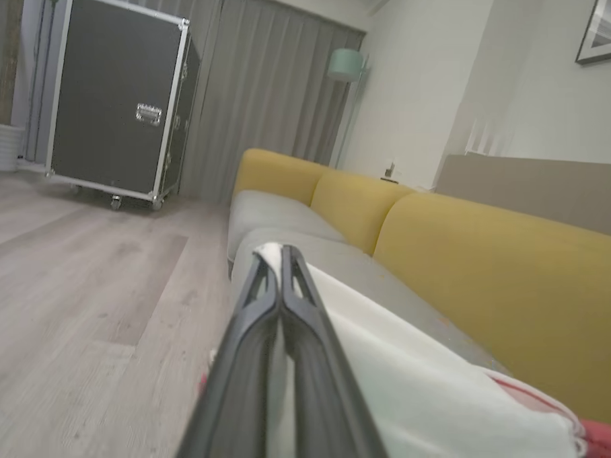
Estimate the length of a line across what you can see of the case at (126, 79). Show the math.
True size ≈ 117.9 cm
Endpoints: (106, 193), (139, 6)
Size in pixels = sqrt((139 - 106)^2 + (193 - 6)^2) = 190 px
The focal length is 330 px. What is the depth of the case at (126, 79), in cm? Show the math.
Depth = focal length * true size / size in pixels = 330 * 117.9 / 190 = 204.8 cm
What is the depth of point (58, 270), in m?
1.292
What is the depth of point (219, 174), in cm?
336.8
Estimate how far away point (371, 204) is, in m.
1.597
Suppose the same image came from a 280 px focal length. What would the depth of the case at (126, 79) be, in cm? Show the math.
Depth = focal length * true size / size in pixels = 280 * 117.9 / 190 = 173.7 cm
